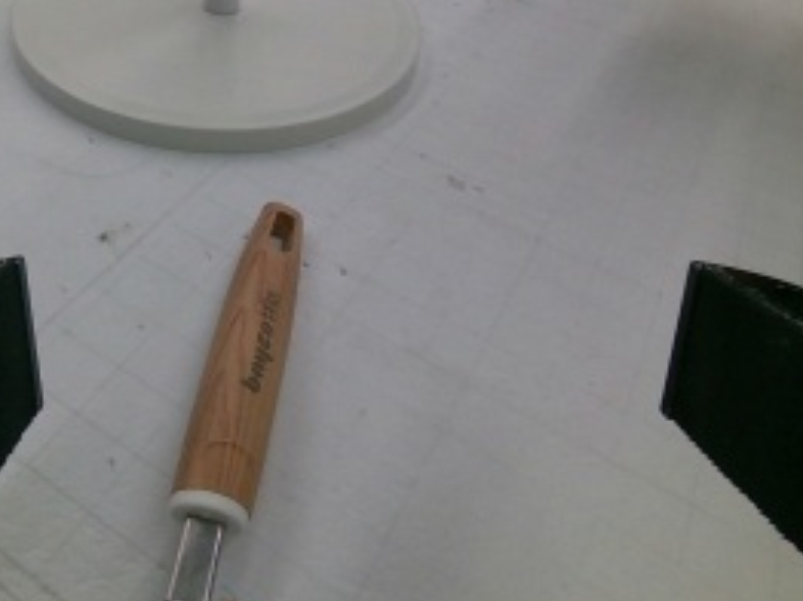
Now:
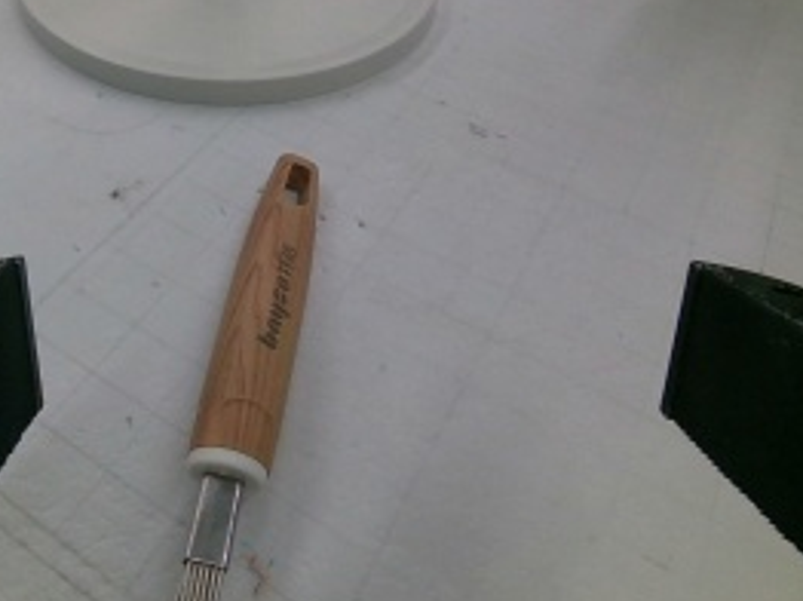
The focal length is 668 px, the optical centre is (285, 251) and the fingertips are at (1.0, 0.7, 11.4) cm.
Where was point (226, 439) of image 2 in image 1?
[209, 481]
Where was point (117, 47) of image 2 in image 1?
[110, 94]
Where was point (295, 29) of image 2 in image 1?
[282, 81]
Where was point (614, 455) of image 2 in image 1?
[586, 502]
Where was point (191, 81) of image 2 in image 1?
[181, 129]
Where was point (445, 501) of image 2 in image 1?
[423, 546]
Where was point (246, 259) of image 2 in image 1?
[231, 303]
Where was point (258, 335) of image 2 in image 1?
[242, 379]
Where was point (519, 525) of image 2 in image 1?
[494, 572]
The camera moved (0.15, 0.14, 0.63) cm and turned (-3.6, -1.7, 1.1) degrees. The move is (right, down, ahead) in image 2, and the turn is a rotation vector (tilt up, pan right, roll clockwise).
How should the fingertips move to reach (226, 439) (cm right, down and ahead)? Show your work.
Match in image 1: (209, 481)
Lens distortion: small
Without the rotation = (209, 481) rotated by (3.6, 1.7, -1.1) degrees = (234, 436)
Shift in x = 234 − 226 = 8 px, too small to triangulate
Estimated depth ≈ 16.0 cm
Right of the camera = (x − centre x) × depth / focal length = (226 − 285) × 16.0 / 668 = -1.4 cm
Down from the camera = (y − centre y) × depth / focal length = (439 − 251) × 16.0 / 668 = 4.5 cm
Offset = (right, down, depth) − fingertips = (-1.4, 4.5, 16.0) − (1.0, 0.7, 11.4) = (-2.4, 3.8, 4.6) cm
Would the fingertips close on that exact spot? no
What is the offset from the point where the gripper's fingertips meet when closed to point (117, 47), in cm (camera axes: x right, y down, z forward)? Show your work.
Match in image 1: (110, 94)
Lens distortion: small
Without the rotation = (110, 94) rotated by (3.6, 1.7, -1.1) degrees = (125, 54)
Shift in x = 125 − 117 = 8 px, too small to triangulate
Estimated depth ≈ 28.0 cm
Right of the camera = (x − centre x) × depth / focal length = (117 − 285) × 28.0 / 668 = -7.0 cm
Down from the camera = (y − centre y) × depth / focal length = (47 − 251) × 28.0 / 668 = -8.6 cm
Offset = (right, down, depth) − fingertips = (-7.0, -8.6, 28.0) − (1.0, 0.7, 11.4) = (-8.0, -9.3, 16.6) cm
Would the fingertips close on that exact spot? no
